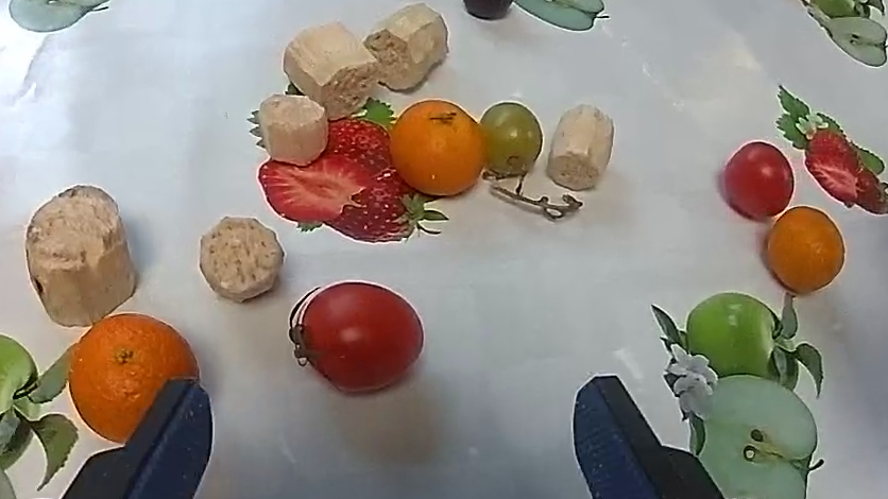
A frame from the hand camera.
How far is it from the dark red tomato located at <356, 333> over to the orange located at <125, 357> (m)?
0.061 m
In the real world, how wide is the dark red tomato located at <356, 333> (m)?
0.034 m
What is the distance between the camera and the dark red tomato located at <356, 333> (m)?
0.172 m
